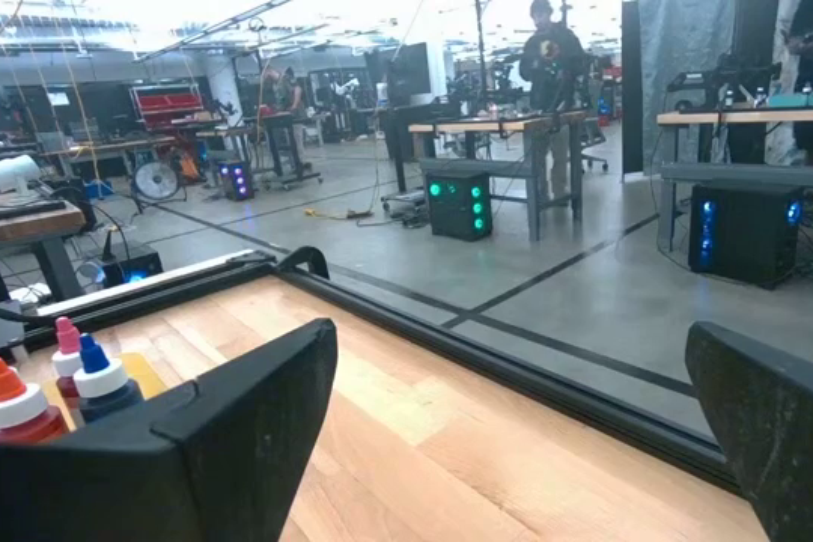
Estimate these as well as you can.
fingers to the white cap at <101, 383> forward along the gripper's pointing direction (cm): 18
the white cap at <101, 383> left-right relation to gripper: left
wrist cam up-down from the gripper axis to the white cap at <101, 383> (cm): 13 down
